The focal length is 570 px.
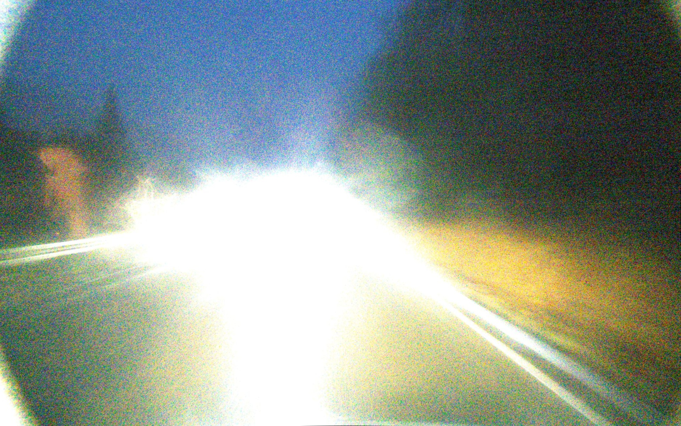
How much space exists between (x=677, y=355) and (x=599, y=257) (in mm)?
3979

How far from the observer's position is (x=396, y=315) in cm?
864

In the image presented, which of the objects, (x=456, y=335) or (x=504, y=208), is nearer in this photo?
(x=456, y=335)

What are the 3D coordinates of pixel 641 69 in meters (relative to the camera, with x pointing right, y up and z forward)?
(6.87, 3.11, 13.32)

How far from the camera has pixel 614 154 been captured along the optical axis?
14190mm

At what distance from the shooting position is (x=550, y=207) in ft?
53.6

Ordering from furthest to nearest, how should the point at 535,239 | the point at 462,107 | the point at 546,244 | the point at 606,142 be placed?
the point at 462,107, the point at 606,142, the point at 535,239, the point at 546,244

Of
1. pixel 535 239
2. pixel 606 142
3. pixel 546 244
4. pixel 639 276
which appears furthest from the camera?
pixel 606 142

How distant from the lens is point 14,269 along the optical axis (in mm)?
10543

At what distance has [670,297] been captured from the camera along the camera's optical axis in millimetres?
6840

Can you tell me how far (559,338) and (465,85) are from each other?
17.7 meters

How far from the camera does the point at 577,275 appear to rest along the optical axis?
9.47 meters

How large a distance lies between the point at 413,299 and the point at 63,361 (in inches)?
234

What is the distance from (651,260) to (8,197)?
108ft

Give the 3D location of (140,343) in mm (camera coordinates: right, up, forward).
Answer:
(-2385, -1479, 6654)

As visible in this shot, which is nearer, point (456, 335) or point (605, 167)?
point (456, 335)

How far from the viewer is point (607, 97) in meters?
14.8

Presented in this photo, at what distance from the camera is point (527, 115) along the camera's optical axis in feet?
69.2

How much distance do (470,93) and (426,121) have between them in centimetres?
1293

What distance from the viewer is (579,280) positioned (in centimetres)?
916

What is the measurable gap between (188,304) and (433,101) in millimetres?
29069

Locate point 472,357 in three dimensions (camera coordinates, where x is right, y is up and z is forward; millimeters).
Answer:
(1411, -1568, 6367)

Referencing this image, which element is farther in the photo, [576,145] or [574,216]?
[576,145]
